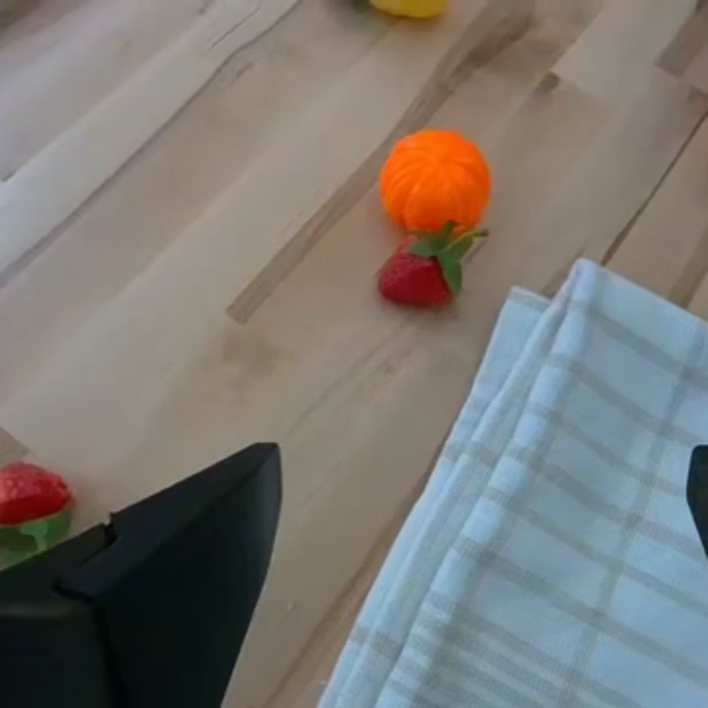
- 7 cm wide hole, the orange toy located at 435,174 pass or not
- yes
- The orange toy located at 435,174 and the cloth: which one is nearer to the camera?
- the cloth
